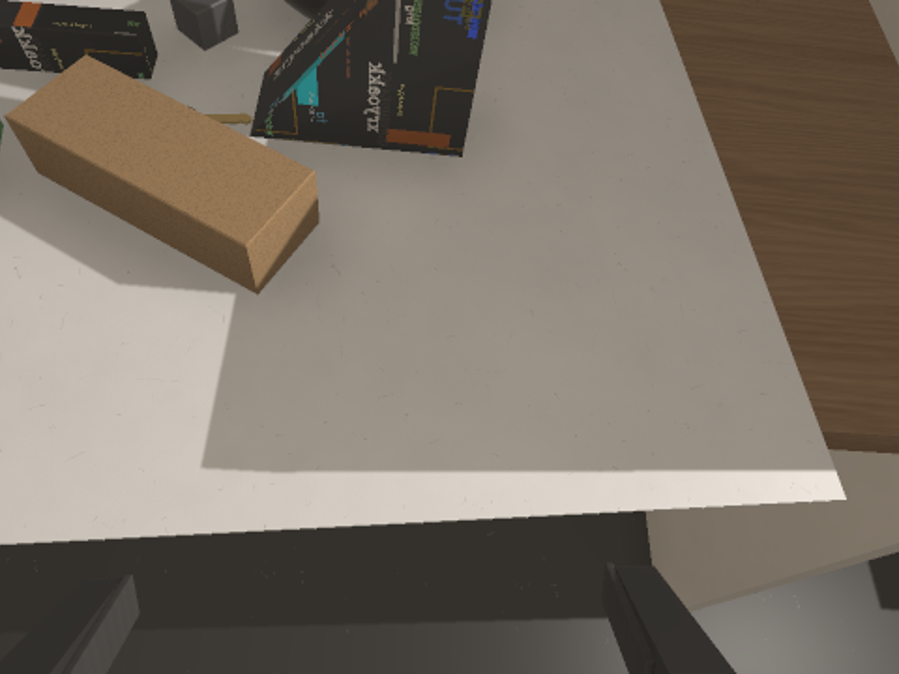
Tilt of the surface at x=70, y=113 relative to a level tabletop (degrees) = 0
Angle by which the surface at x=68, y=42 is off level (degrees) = 89
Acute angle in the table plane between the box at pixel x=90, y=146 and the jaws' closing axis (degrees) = 31
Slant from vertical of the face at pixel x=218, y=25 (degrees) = 0
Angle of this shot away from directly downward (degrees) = 30
